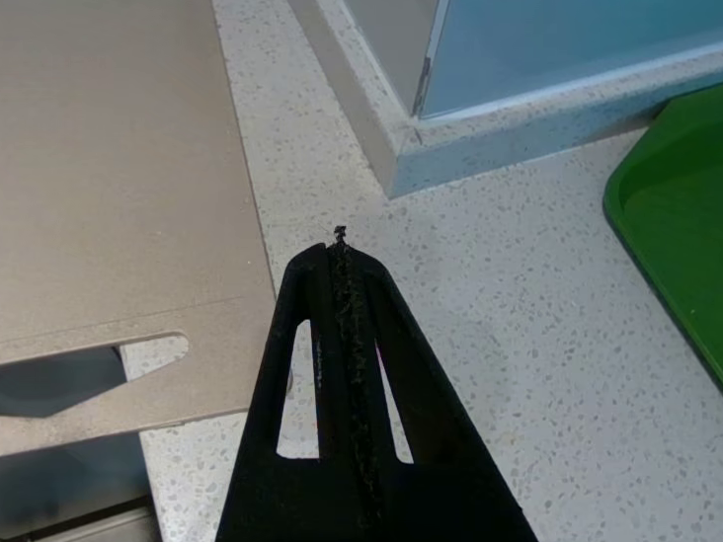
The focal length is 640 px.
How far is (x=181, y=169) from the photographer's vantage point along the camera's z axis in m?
0.380

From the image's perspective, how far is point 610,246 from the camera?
385 mm

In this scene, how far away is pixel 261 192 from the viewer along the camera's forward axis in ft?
1.255

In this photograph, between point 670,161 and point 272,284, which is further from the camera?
point 670,161

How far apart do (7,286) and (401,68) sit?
0.249 m

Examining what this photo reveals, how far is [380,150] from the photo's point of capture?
0.374 m

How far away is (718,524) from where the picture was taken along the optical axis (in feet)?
1.035

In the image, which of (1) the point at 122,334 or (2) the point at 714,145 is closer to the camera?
(1) the point at 122,334

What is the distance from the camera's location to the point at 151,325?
329mm

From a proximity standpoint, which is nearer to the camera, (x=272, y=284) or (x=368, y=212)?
(x=272, y=284)

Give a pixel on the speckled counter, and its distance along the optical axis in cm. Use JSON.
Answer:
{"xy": [510, 345], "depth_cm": 35.0}

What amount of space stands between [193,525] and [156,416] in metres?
0.056

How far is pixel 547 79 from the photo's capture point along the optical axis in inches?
14.48

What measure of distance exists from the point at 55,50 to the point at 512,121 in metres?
0.304

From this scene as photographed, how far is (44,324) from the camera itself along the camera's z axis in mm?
322

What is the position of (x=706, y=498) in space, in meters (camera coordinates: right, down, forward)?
(0.163, 0.109, 0.321)

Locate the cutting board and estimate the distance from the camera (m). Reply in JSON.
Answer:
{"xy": [36, 177], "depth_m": 0.366}

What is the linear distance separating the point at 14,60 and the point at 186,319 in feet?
0.768

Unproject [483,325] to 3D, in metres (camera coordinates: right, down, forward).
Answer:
(0.064, 0.030, 0.354)
